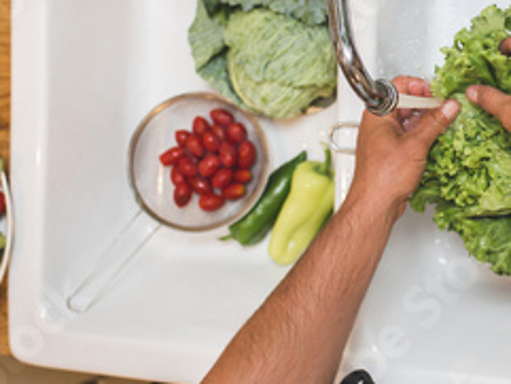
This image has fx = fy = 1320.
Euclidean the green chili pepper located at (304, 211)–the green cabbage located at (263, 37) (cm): 22
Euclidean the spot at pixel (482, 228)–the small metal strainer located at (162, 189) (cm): 45
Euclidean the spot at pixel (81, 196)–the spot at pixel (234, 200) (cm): 19
